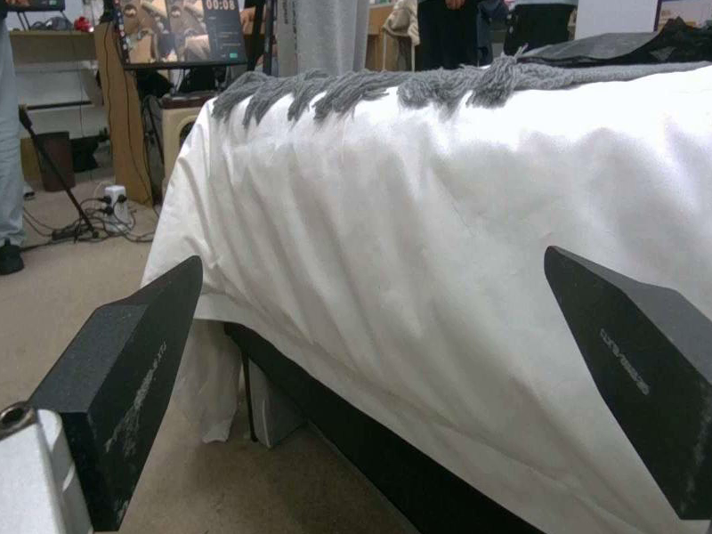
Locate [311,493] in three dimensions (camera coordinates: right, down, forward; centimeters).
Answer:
(-8.2, 30.1, 76.4)

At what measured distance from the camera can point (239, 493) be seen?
762mm

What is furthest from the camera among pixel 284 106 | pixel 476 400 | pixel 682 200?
pixel 284 106

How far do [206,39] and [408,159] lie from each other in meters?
1.935

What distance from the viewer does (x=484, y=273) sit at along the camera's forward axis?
0.267 metres

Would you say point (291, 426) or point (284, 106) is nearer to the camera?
point (284, 106)

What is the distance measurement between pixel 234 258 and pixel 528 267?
379mm

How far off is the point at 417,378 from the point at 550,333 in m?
0.108

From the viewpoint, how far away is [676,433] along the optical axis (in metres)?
0.088

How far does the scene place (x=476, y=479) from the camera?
0.314 m

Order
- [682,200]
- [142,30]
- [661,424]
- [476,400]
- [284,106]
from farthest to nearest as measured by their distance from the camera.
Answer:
1. [142,30]
2. [284,106]
3. [476,400]
4. [682,200]
5. [661,424]

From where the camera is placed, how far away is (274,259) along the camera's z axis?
46.6 centimetres

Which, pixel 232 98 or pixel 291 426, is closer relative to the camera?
pixel 232 98

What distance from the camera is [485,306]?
267 millimetres

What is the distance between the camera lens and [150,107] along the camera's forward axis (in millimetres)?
2037

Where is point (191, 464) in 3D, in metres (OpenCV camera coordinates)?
(-0.318, 0.285, 0.818)

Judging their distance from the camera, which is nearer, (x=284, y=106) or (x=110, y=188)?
(x=284, y=106)

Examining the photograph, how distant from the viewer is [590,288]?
0.112 metres

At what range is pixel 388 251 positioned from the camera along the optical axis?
32.5 cm

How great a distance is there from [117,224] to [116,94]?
22.31 inches

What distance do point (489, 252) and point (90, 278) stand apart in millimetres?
1590

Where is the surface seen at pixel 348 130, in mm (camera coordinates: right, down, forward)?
(-7, -85, 359)

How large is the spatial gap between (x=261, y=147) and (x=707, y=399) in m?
0.427
